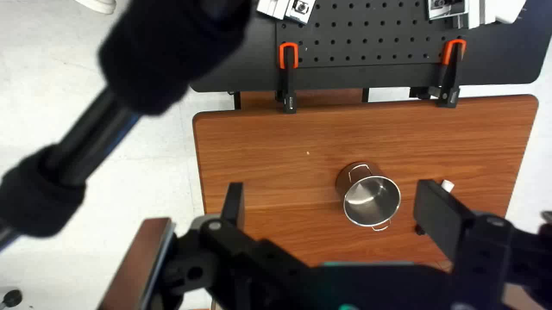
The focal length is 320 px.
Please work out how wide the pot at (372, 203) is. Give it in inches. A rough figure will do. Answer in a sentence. In reality, the pot at (372, 203) is 5 inches wide.
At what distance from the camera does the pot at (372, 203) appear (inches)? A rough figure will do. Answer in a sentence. The z-distance from the camera to the pot at (372, 203) is 23 inches.
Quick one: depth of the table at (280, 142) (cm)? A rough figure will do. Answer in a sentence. Seen from the camera, the table at (280, 142) lies at a depth of 55 centimetres.
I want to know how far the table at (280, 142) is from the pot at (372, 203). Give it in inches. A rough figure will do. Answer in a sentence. The 3D distance between the table at (280, 142) and the pot at (372, 203) comes to 8 inches.
